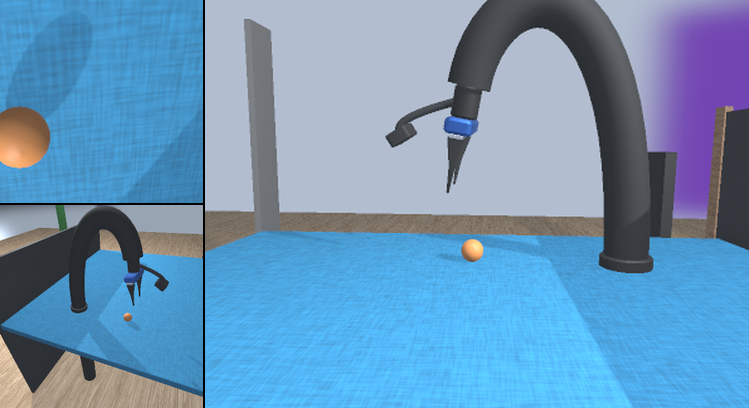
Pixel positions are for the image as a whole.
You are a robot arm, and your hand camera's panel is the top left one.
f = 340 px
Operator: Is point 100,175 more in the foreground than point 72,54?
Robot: no
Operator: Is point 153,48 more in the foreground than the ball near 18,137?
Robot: no
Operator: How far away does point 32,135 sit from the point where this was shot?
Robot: 0.201 m
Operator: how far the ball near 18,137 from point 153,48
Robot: 0.105 m
